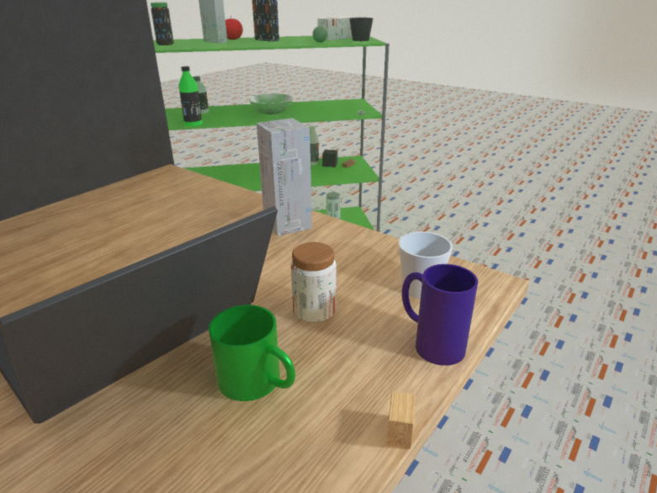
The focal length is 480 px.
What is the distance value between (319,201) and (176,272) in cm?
201.9

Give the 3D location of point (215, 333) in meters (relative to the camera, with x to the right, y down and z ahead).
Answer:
(-0.133, 0.103, 0.572)

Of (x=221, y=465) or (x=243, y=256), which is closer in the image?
(x=221, y=465)

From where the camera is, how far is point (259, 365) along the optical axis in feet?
1.78

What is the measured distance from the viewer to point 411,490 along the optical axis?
3.652 ft

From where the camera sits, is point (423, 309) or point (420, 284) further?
point (420, 284)

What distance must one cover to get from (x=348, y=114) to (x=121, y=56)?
1021 millimetres

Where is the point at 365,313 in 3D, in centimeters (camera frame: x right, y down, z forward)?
(5.4, 9.8, 70.8)

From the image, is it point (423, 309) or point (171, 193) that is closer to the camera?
point (423, 309)

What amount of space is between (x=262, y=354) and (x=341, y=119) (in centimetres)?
148.9

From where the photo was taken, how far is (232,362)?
0.53 metres

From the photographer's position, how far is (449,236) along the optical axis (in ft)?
7.16

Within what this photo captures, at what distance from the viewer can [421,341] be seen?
2.022 ft

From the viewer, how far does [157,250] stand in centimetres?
87.3

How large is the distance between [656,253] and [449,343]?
6.262 feet

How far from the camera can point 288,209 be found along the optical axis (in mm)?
901

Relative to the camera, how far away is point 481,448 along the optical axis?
47.64 inches
